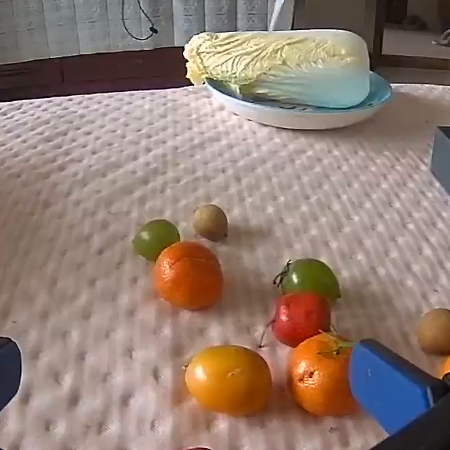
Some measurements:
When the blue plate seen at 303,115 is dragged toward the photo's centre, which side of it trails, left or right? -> right
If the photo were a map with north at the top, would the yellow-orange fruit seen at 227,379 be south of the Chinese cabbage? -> yes
